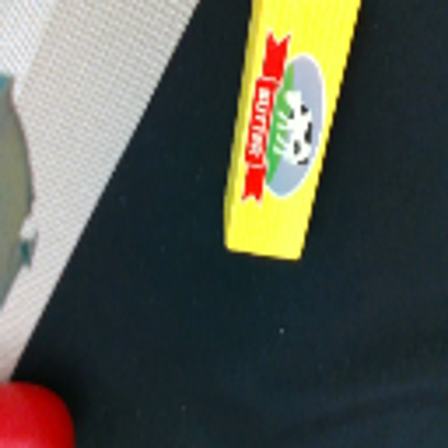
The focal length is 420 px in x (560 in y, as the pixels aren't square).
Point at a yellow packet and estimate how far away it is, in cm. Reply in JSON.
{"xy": [299, 50], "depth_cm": 15.8}
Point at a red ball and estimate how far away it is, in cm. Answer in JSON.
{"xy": [33, 414], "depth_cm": 21.4}
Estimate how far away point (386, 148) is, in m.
0.19
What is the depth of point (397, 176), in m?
0.19
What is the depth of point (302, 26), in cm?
15.4
